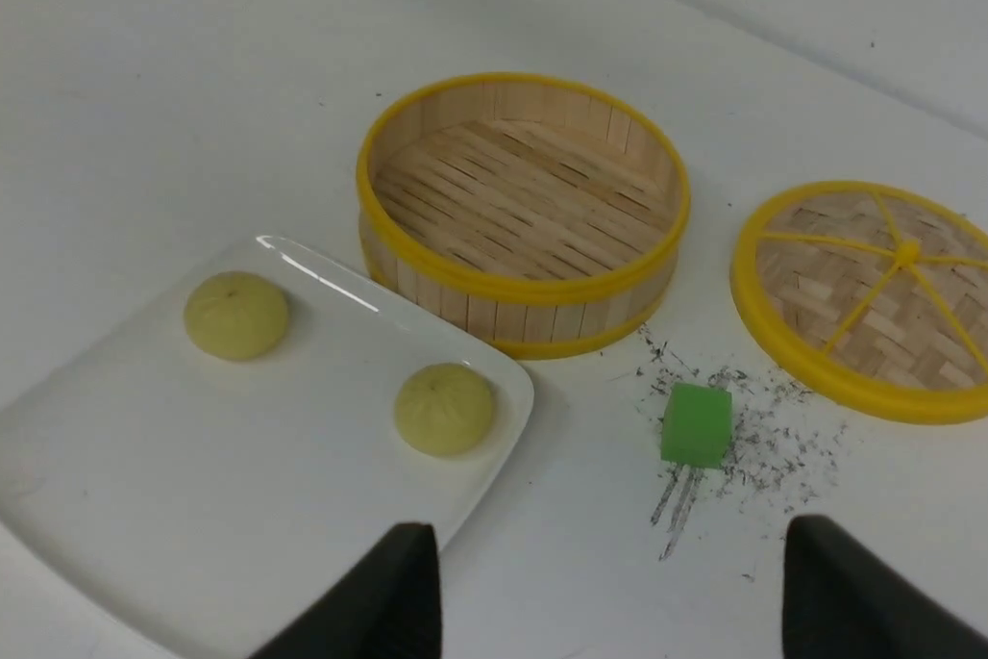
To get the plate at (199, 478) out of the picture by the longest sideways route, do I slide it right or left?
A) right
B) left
A)
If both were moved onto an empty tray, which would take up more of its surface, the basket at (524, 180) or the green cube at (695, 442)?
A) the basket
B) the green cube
A)
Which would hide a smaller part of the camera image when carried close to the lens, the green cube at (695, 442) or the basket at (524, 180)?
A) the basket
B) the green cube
B)
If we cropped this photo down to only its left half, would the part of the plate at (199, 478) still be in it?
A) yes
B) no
A)
